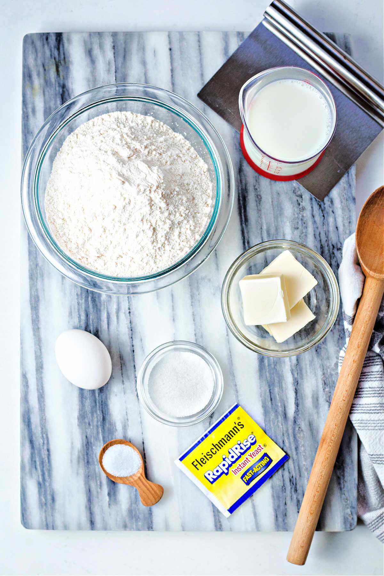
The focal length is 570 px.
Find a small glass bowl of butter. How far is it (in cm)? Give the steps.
Location: (303, 310)
Opposite edges: (224, 280), (337, 315)
Apparent size = √((337 − 224)² + (315 − 280)²) = 118 px
Physical size ≈ 10.4 cm
Depth = focal length × physical size / apparent size = 570 × 10.4 / 118 = 50.2 cm
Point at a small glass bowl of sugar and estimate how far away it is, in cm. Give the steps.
Location: (180, 383)
Opposite edges: (140, 400), (219, 365)
Apparent size = √((219 − 140)² + (400 − 365)²) = 86 px
Physical size ≈ 7.5 cm
Depth = focal length × physical size / apparent size = 570 × 7.5 / 86 = 49.7 cm
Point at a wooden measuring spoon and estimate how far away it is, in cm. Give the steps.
Location: (136, 478)
Opposite edges: (103, 445), (157, 501)
Apparent size = √((157 − 103)² + (501 − 445)²) = 78 px
Physical size ≈ 6.7 cm
Depth = focal length × physical size / apparent size = 570 × 6.7 / 78 = 49.0 cm
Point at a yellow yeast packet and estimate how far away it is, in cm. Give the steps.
Location: (231, 460)
Opposite edges: (201, 490), (262, 430)
Apparent size = √((262 − 201)² + (490 − 430)²) = 86 px
Physical size ≈ 7.5 cm
Depth = focal length × physical size / apparent size = 570 × 7.5 / 86 = 49.7 cm
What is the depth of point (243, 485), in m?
0.495
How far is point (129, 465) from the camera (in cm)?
49.2
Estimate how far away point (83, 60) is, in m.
0.505
